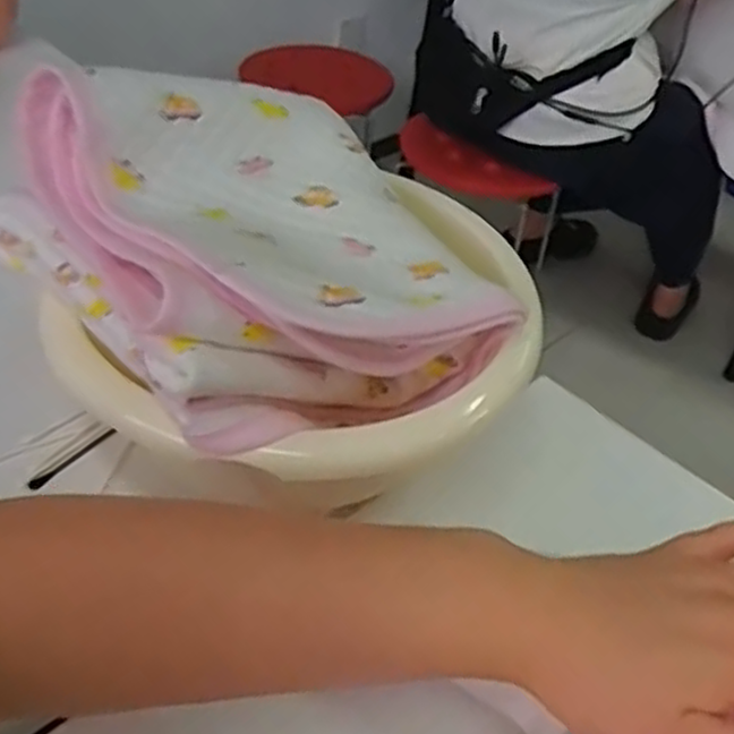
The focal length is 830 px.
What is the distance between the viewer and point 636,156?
1.542 m

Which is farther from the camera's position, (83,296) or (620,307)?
(620,307)

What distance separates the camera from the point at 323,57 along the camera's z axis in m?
1.446

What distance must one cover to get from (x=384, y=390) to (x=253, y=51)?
1.335 metres

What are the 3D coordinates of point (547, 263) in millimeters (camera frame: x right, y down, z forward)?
(384, -222, 1772)

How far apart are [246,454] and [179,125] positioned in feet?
0.528

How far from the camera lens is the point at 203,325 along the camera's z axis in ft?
1.013

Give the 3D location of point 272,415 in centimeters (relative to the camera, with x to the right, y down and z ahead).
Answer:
(-3.9, 2.0, 33.9)

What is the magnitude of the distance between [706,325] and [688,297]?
0.239 feet

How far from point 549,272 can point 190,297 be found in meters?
1.526

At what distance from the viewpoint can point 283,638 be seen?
10.59 inches

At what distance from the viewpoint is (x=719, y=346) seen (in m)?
1.738

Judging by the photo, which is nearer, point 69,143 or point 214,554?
point 214,554

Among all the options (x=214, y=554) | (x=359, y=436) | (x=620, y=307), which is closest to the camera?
(x=214, y=554)

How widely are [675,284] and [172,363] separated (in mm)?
1605

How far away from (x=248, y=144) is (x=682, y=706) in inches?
11.83

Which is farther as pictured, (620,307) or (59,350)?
(620,307)

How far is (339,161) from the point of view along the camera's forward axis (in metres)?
0.432

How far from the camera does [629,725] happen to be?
0.259 metres

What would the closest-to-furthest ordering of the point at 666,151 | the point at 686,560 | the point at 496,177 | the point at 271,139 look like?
the point at 686,560 < the point at 271,139 < the point at 496,177 < the point at 666,151

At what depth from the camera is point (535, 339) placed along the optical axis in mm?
407

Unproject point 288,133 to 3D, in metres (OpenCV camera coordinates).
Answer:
(-0.041, -0.122, 0.422)

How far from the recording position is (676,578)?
0.961 feet
